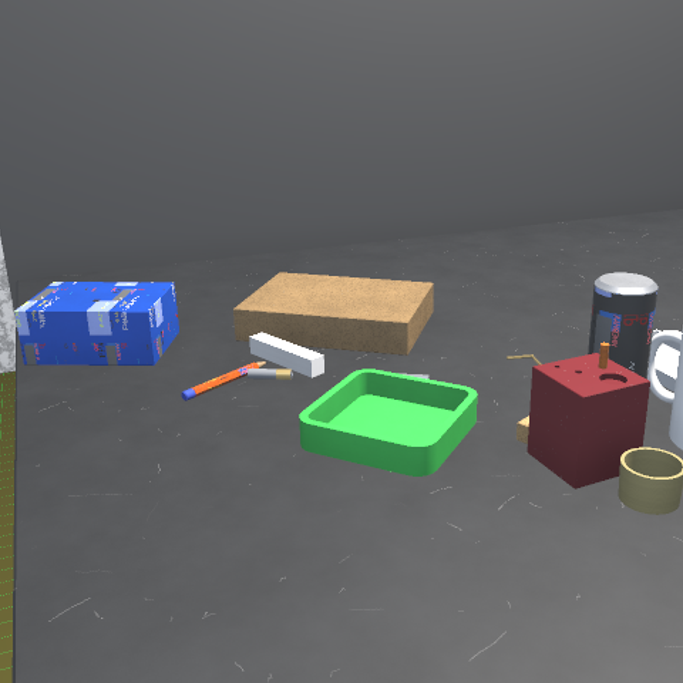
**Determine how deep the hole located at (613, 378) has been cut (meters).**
0.005

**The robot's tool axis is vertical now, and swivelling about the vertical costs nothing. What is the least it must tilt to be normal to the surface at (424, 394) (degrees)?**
90

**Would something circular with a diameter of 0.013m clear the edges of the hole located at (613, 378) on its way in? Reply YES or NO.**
YES.

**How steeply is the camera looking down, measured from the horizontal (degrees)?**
21

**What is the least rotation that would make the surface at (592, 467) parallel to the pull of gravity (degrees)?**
0

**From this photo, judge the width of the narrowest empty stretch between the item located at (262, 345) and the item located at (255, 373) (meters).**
0.012

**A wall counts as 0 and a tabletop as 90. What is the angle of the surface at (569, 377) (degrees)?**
90

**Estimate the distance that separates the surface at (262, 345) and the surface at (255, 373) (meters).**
0.058

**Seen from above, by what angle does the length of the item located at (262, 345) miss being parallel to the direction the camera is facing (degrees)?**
44

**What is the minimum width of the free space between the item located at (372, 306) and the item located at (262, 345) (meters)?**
0.016

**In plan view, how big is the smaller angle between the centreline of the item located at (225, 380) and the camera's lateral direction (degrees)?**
48

